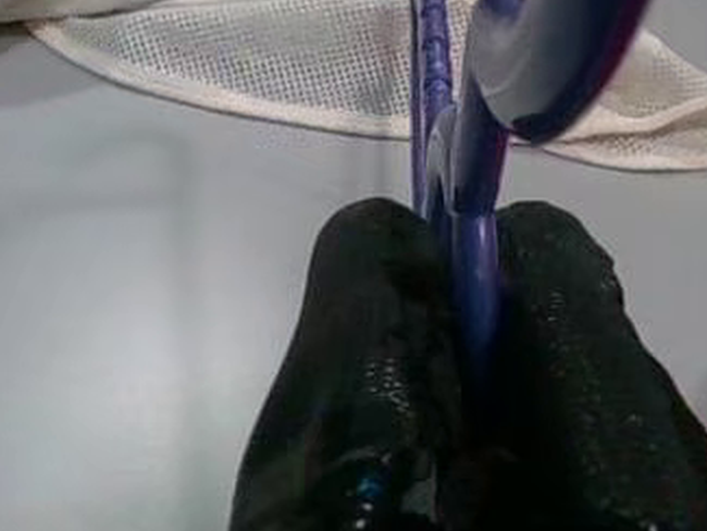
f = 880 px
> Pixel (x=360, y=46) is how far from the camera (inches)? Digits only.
12.6
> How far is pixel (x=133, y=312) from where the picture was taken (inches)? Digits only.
9.6
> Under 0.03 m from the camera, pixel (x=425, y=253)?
No
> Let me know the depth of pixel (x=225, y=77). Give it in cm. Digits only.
31.4
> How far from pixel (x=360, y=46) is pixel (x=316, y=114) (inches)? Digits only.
1.3
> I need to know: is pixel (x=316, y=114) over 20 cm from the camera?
Yes
